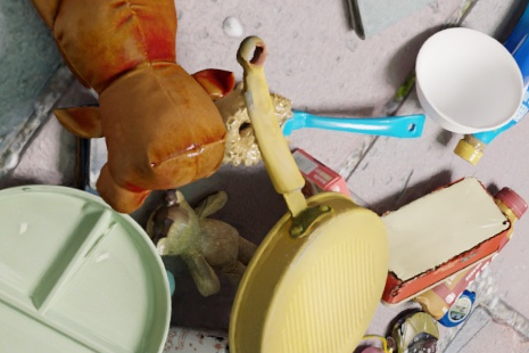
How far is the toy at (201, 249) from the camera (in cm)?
100.5
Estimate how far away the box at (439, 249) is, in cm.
115.0
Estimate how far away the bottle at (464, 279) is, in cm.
124.0
